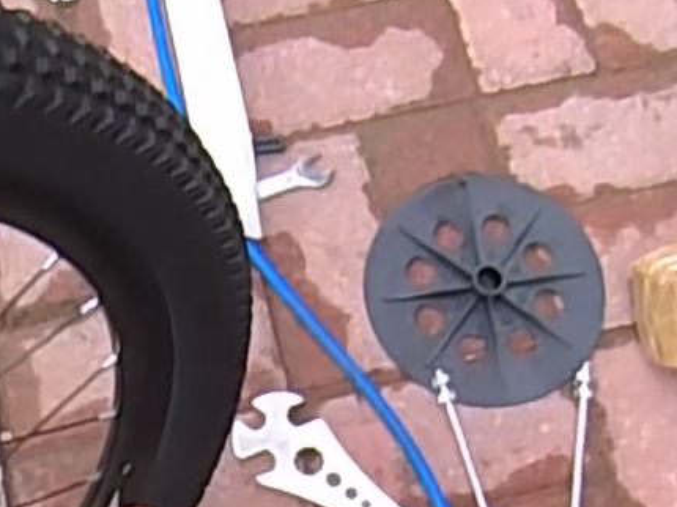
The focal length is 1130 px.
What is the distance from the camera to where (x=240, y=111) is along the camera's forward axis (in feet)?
2.724

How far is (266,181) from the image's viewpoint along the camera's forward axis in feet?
2.775

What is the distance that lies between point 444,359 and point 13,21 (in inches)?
19.15

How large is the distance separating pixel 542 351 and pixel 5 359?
14.85 inches

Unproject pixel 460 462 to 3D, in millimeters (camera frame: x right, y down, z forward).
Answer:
(82, 140, 772)

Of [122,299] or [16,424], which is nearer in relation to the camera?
[122,299]

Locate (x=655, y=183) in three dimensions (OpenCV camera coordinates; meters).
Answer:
(0.240, -0.053, 0.865)

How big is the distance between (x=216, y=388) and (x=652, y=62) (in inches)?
19.46

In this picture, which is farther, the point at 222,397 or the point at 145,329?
the point at 222,397

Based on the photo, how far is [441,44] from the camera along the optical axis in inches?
35.23

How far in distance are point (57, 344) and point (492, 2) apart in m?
0.439

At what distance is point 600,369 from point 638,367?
0.026 metres

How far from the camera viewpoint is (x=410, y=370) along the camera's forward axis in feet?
2.611

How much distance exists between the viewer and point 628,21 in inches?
36.12

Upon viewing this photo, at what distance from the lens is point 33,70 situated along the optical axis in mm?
373

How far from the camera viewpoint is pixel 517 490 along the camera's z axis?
2.538ft

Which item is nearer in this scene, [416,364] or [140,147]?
[140,147]

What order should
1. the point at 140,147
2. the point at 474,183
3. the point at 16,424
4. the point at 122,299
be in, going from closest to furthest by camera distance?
the point at 140,147
the point at 122,299
the point at 16,424
the point at 474,183

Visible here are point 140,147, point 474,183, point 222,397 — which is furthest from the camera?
point 474,183

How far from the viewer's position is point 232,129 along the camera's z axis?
0.822 m

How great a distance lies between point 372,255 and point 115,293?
1.113ft

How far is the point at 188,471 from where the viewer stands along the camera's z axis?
0.631 metres

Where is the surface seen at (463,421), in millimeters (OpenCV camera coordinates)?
(85, 114, 783)
